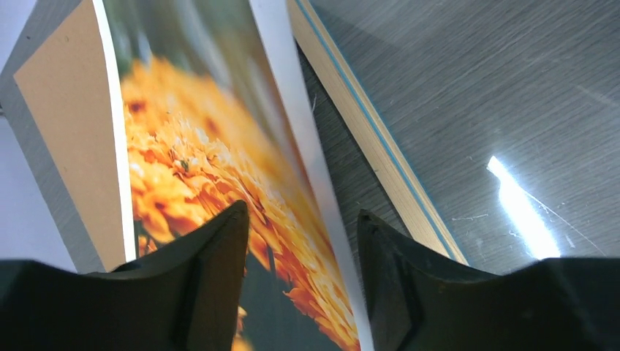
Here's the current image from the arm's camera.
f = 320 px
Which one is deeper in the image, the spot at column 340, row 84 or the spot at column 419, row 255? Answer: spot at column 340, row 84
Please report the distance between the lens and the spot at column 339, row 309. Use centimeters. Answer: 24.6
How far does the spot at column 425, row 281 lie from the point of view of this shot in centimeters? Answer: 6.5
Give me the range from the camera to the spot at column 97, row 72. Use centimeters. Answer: 28.7
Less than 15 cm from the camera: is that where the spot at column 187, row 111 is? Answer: no
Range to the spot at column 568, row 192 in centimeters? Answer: 18.0
